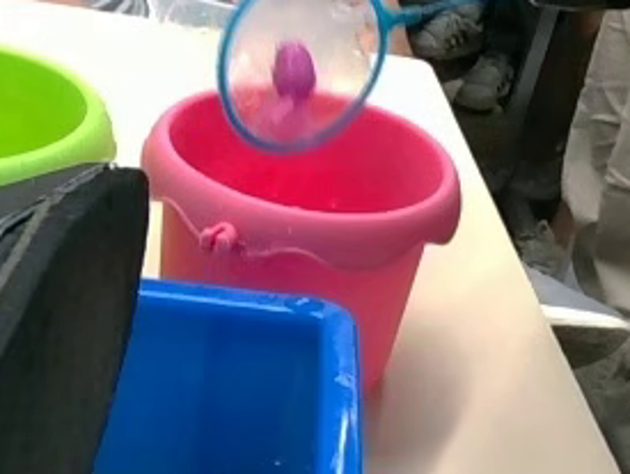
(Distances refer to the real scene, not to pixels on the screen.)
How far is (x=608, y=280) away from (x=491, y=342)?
0.660 m

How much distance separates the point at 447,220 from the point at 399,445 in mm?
96

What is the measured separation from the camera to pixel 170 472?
29.1cm

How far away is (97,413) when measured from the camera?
0.086 m

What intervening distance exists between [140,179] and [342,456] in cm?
14.6

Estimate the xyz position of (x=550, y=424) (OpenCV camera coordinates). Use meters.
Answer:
(0.100, 0.079, 0.381)

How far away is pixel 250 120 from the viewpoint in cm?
34.9

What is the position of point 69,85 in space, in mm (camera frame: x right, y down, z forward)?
(-94, -59, 356)

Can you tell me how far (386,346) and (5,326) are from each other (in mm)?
270

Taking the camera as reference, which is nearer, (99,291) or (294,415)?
(99,291)

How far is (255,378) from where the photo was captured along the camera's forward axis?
0.915 ft

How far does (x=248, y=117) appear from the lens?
0.348 m

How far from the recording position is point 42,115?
373mm

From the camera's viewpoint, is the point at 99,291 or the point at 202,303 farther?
the point at 202,303

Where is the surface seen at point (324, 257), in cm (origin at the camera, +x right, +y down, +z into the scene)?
(0.3, 0.6, 30.1)

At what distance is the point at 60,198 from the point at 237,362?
0.200m

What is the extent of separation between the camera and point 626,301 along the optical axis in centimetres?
101.6

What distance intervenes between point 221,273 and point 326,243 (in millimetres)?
40

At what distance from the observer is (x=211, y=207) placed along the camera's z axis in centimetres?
30.0

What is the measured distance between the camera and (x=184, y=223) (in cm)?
31.4
